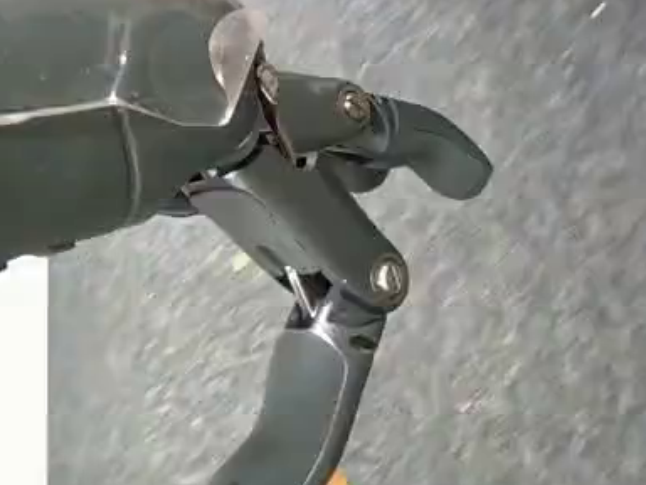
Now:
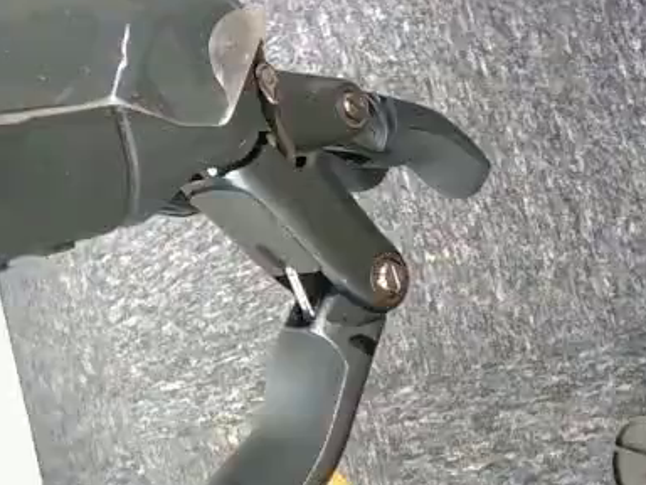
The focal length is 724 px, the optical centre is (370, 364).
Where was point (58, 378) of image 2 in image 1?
[85, 450]
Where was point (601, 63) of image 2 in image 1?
out of view
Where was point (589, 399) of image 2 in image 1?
out of view
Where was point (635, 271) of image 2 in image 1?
out of view
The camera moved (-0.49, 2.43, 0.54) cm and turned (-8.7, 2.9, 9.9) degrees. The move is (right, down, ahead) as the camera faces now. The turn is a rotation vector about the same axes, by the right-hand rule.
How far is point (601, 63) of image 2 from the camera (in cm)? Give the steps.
Same point in image 1: out of view, so can't triangulate
Depth by eye ≈ 58.7 cm
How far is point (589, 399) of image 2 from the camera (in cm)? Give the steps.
Same point in image 1: out of view, so can't triangulate
Depth by eye ≈ 64.0 cm
